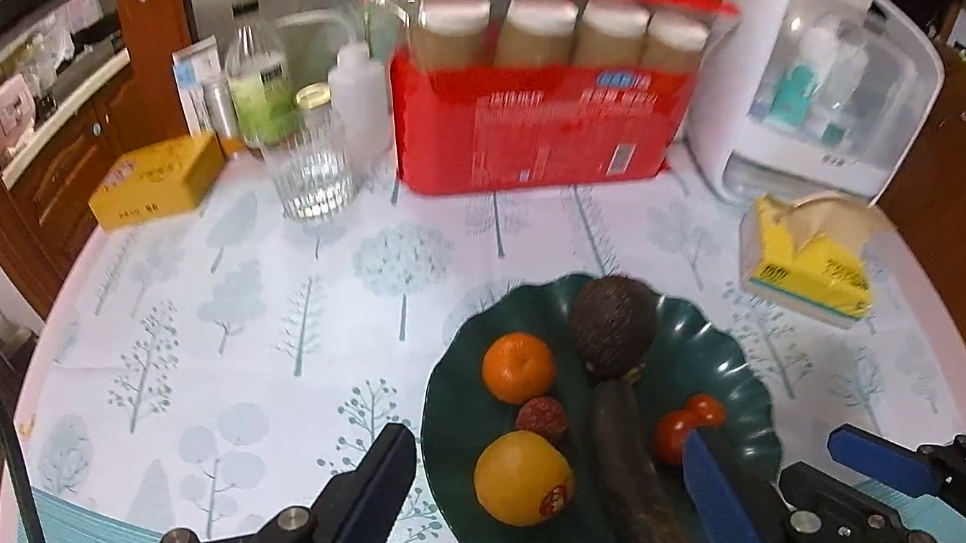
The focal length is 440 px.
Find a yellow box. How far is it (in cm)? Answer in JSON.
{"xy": [177, 169], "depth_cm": 34.6}
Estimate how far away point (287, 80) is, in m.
0.386
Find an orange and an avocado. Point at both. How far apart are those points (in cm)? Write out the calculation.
Orange: at (517, 363), depth ≈ 27.4 cm
Avocado: at (612, 321), depth ≈ 28.5 cm
Difference in the image plane ≈ 6.7 cm
Depth difference = 28.5 - 27.4 = 1.1 cm
Total distance = sqrt(difference in the image plane^2 + depth difference^2) = sqrt(6.7^2 + 1.1^2) = 6.8 cm
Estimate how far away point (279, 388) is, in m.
0.280
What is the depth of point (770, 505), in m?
0.079
